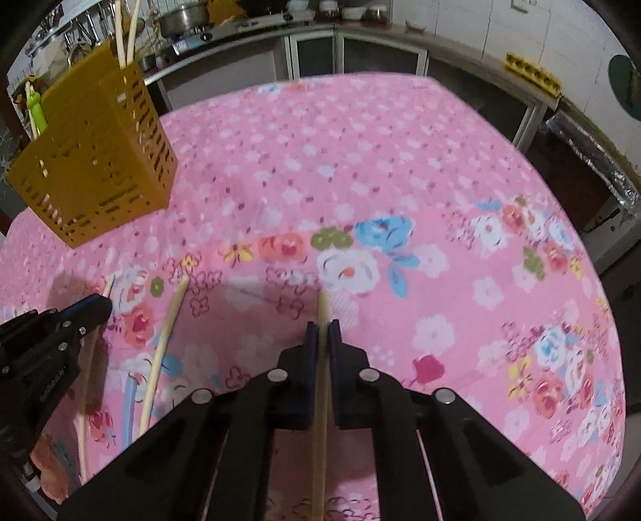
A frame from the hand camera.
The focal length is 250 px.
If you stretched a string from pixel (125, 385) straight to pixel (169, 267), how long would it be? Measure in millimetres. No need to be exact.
Straight line: 93 mm.
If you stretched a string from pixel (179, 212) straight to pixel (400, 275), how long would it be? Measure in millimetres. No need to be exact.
Straight line: 177 mm.
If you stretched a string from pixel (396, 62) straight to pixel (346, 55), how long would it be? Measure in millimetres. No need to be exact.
Straight line: 317 mm.
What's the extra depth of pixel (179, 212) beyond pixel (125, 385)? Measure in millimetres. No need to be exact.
About 66 mm further away.
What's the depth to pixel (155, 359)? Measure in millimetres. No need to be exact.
I'd estimate 121 mm.
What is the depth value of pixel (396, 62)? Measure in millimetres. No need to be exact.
I'd say 808 mm.
